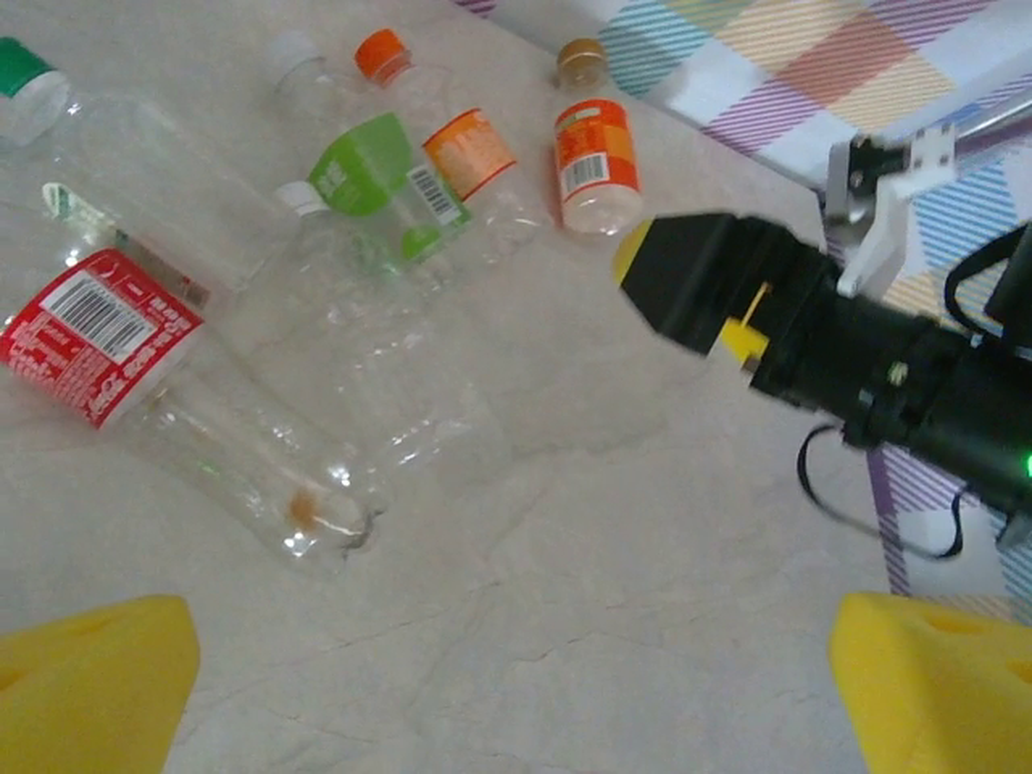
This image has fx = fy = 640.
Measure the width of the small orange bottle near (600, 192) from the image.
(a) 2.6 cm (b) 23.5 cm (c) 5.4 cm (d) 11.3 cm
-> c
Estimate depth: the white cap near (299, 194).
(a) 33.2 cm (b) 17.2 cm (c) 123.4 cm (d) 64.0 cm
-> a
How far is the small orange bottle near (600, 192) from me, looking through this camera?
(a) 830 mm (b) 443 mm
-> b
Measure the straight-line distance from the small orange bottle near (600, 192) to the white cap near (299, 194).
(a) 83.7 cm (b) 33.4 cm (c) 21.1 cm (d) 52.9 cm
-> c
